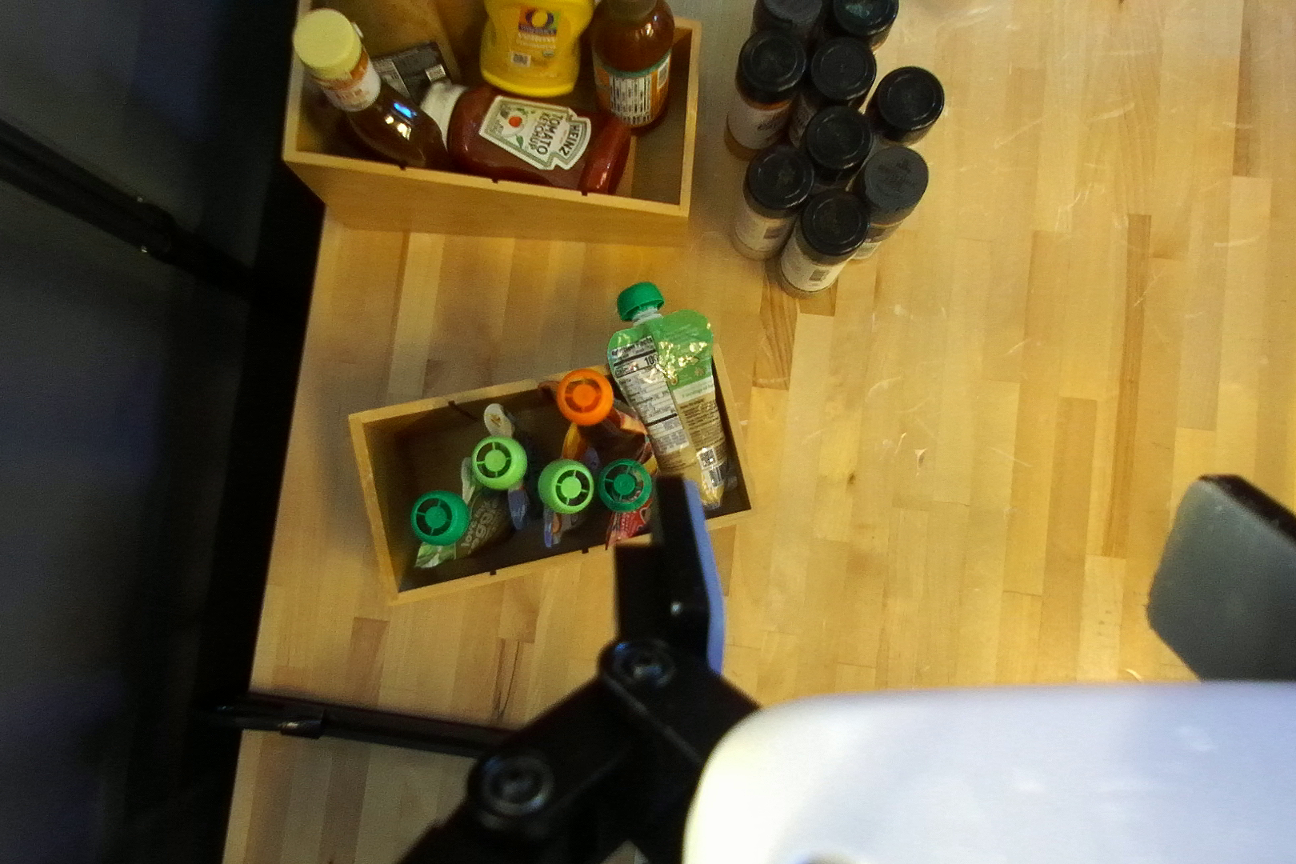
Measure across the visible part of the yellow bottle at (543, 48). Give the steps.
Actual span ≈ 7.0 cm
Edge pixels: (481, 48), (578, 48)
Apparent span = 578 − 481 = 97 px
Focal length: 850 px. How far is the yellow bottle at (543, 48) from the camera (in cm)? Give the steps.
Distance = focal length × actual span / apparent span = 850 × 7.0 / 97 = 61.3 cm
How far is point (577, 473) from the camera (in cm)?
50.1
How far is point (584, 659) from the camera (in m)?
0.637
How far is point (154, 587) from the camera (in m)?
0.757
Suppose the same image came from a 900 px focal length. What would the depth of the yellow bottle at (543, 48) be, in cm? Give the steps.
Distance = focal length × actual span / apparent span = 900 × 7.0 / 97 = 64.9 cm
